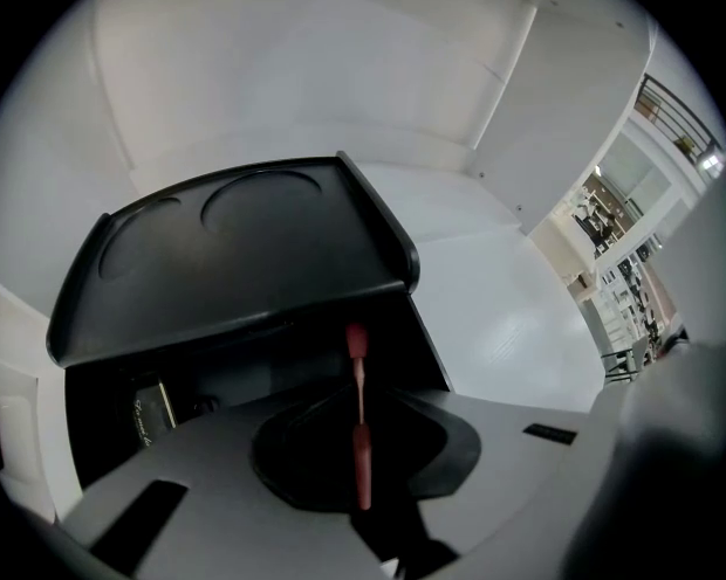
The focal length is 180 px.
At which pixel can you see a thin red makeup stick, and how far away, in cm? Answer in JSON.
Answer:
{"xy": [362, 437], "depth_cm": 9.5}

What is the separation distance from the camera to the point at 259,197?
9.9cm

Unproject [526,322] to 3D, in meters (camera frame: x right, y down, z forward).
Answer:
(0.208, 0.041, 0.176)

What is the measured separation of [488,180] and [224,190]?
0.516 meters

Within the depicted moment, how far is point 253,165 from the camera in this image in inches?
4.45

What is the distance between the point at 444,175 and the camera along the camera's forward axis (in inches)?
12.91

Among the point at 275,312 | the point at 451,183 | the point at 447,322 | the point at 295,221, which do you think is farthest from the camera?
the point at 451,183

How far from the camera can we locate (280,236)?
0.085 meters

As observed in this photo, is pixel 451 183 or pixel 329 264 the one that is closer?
pixel 329 264

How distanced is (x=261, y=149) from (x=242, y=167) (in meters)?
0.146

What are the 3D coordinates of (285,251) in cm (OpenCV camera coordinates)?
(-3.8, -1.9, 8.1)

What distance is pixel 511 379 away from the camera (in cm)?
13.4

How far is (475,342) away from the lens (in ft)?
0.487

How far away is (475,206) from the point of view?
0.280 metres

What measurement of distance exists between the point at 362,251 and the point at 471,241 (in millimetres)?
223

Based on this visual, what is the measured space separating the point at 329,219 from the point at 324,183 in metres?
0.043

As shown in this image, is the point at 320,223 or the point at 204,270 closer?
the point at 204,270

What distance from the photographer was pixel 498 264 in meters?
0.219
